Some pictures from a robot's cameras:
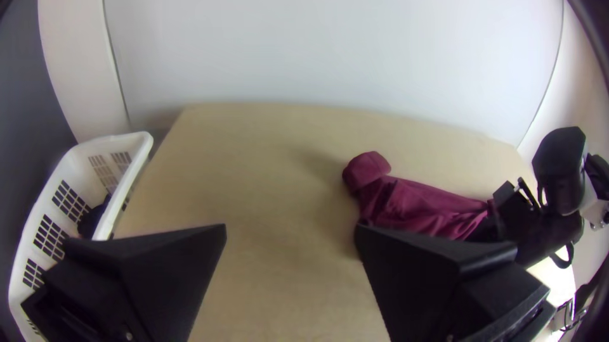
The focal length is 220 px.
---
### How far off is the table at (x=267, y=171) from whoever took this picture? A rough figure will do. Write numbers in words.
thirty-seven centimetres

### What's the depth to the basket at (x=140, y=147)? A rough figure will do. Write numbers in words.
thirty-seven centimetres

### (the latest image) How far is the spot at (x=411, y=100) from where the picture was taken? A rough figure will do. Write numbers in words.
fifty-nine centimetres

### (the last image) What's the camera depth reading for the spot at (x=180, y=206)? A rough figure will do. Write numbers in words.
thirty-one centimetres

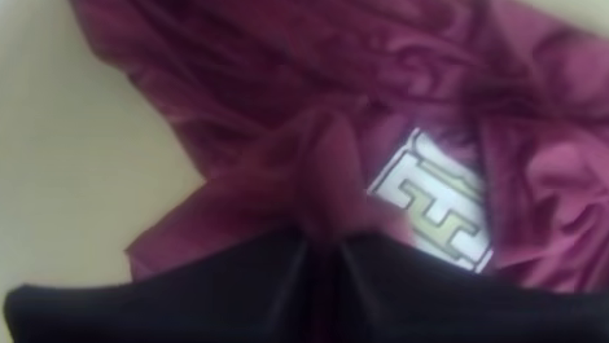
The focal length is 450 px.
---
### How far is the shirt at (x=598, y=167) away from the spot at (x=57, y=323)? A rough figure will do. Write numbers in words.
twenty-seven centimetres

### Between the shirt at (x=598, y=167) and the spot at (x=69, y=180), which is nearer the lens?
the shirt at (x=598, y=167)

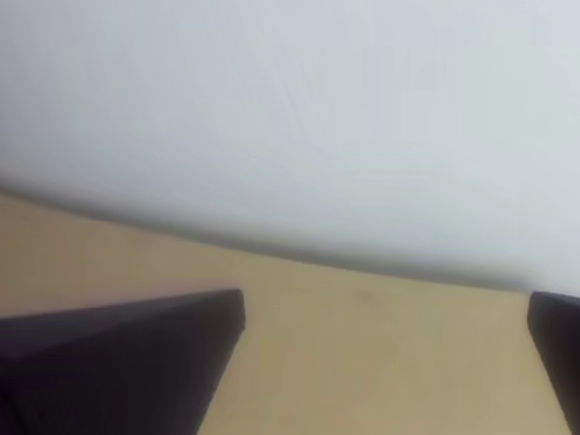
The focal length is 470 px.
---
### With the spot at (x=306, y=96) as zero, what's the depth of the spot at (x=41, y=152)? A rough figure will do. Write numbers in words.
sixteen centimetres

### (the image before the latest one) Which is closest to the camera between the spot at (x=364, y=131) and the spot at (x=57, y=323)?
the spot at (x=57, y=323)

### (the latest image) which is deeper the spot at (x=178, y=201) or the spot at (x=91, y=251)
the spot at (x=178, y=201)

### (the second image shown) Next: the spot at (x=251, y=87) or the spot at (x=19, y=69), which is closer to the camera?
the spot at (x=251, y=87)

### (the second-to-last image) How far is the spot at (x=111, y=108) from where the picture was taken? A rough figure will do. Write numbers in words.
thirty-eight centimetres

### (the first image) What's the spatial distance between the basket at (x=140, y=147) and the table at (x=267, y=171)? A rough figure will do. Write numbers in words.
twenty-seven centimetres

